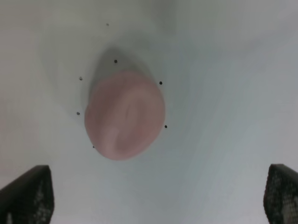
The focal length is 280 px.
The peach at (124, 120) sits 208mm from the camera.
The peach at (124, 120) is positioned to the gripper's left.
